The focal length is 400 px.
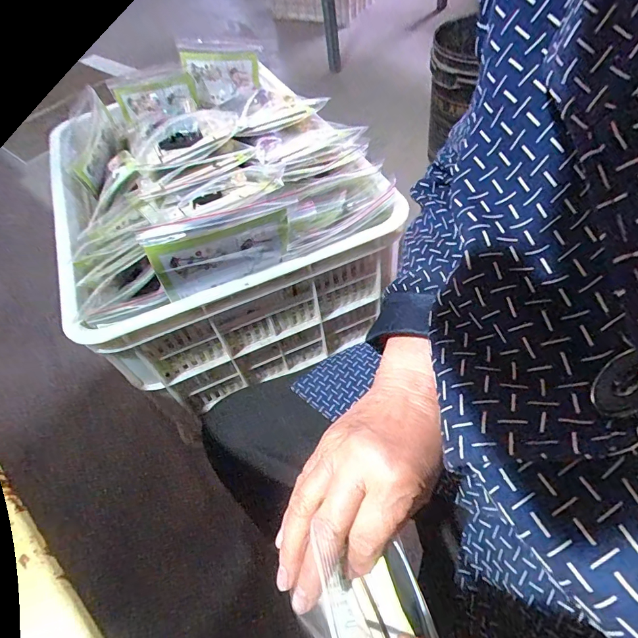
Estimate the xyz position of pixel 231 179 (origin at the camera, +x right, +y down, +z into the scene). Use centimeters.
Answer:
(-10.7, -17.0, 49.4)

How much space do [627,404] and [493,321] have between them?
58mm

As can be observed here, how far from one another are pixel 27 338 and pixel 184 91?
108.7cm

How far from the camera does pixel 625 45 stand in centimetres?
13.0

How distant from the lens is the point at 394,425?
0.796ft

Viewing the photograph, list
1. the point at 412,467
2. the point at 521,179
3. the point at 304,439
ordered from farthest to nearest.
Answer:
the point at 304,439 → the point at 412,467 → the point at 521,179

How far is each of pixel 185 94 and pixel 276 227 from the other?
21.14 inches

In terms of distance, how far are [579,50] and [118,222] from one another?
1.845 ft

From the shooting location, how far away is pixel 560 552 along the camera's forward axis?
135mm

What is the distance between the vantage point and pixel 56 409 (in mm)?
1501

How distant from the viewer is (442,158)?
353mm

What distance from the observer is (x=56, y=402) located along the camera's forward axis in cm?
149.1

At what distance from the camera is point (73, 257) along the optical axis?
49.2cm

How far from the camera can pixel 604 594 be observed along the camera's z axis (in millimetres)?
124

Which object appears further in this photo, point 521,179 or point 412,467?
point 412,467

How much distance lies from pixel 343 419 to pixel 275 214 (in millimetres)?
221

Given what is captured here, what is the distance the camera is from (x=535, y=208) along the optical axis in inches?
7.21

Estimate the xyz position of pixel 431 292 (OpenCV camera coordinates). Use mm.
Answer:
(81, -19, 289)

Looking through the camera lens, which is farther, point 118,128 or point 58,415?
point 58,415

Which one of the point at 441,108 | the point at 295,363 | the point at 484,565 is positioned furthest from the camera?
the point at 441,108

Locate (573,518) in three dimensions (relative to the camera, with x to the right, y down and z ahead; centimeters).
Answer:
(8.6, 6.7, 13.6)

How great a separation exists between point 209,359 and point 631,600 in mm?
476

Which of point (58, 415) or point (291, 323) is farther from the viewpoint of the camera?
point (58, 415)
